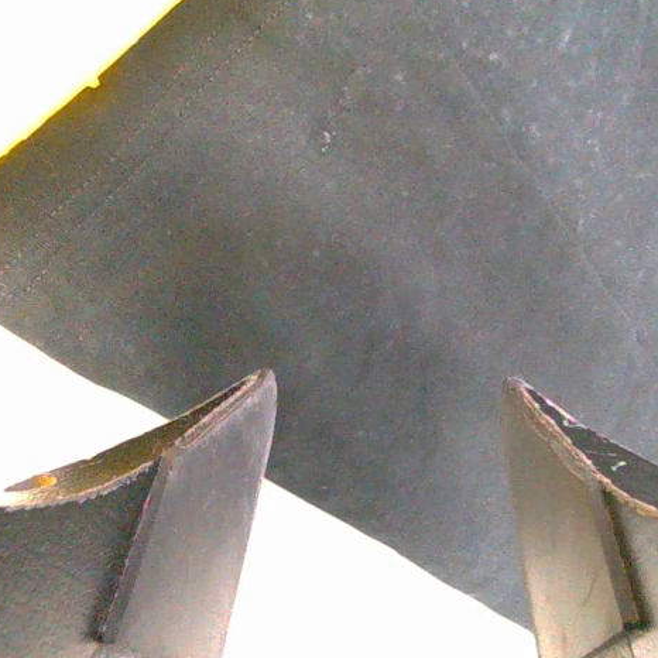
[INFO] jaw tip to the black cloth @ (403, 195) distance: 6.1 cm
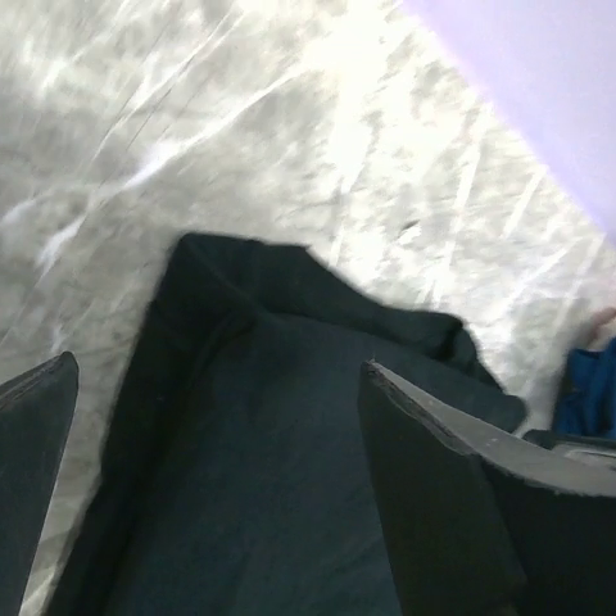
[INFO] jaw tip to the cloth @ (605, 403) distance: 44.9 cm
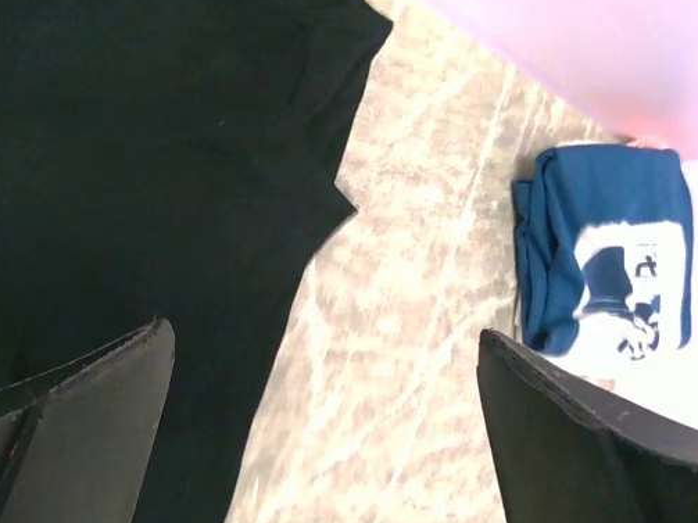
[INFO] jaw tip to the black cloth @ (129, 104) distance: 20.1 cm
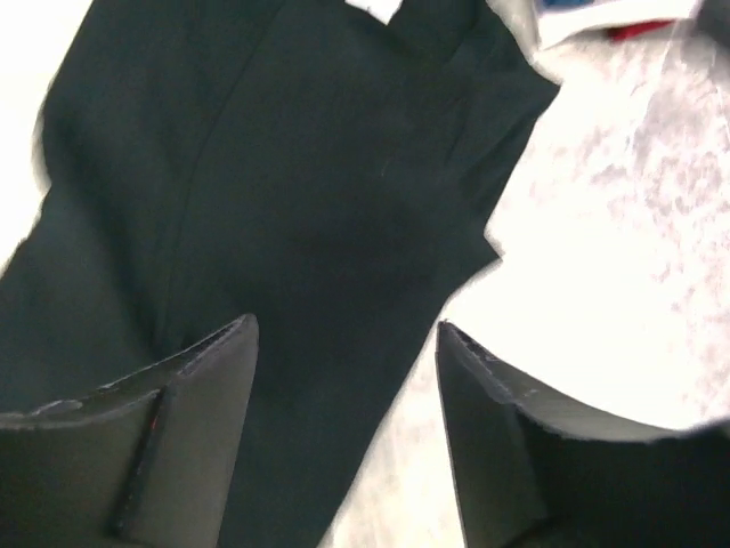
[INFO] jaw tip to the black cloth @ (298, 164) distance: 16.3 cm
